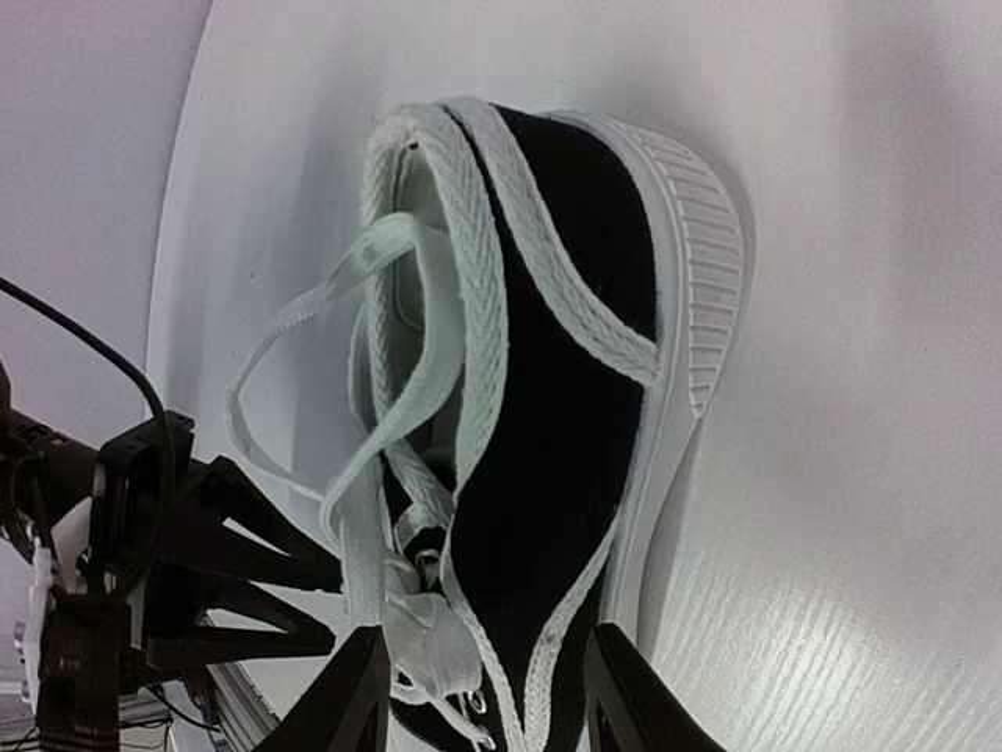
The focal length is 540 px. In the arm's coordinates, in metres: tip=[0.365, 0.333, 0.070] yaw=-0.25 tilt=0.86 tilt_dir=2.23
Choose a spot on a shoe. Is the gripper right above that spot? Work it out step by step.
Shoe: pixel (548, 262)
Spot straight below the gripper: (548, 619)
Gap right in the picture ~ 0.012 m
Gap up in the picture ~ 0.071 m
Picture right, in the arm's axes = (cos(yaw), sin(yaw)) = (cos(-0.25), sin(-0.25)) = (0.969, -0.247)
Picture up, in the arm's axes = (-sin(yaw), cos(yaw)) = (0.247, 0.969)
Move = gap right * picture right + gap up * picture up = 0.012 * (0.969, -0.247) + 0.071 * (0.247, 0.969) = (0.029, 0.066) m
Goal = tip + move = (0.365, 0.333) + (0.029, 0.066) = (0.394, 0.399) m
Distance to move = sqrt(0.029**2 + 0.066**2) = 0.072 m
Lined up (within 0.02 m)? 0.072 >= 0.02, so no
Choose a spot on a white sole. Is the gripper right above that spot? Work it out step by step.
White sole: pixel (700, 259)
Spot straight below the gripper: (548, 619)
Gap right in the picture ~ 0.025 m
Gap up in the picture ~ 0.077 m
Picture right, in the arm's axes = (cos(yaw), sin(yaw)) = (cos(-0.25), sin(-0.25)) = (0.969, -0.247)
Picture up, in the arm's axes = (-sin(yaw), cos(yaw)) = (0.247, 0.969)
Move = gap right * picture right + gap up * picture up = 0.025 * (0.969, -0.247) + 0.077 * (0.247, 0.969) = (0.043, 0.068) m
Goal = tip + move = (0.365, 0.333) + (0.043, 0.068) = (0.408, 0.401) m
Distance to move = sqrt(0.043**2 + 0.068**2) = 0.080 m
Lined up (within 0.02 m)? 0.080 >= 0.02, so no
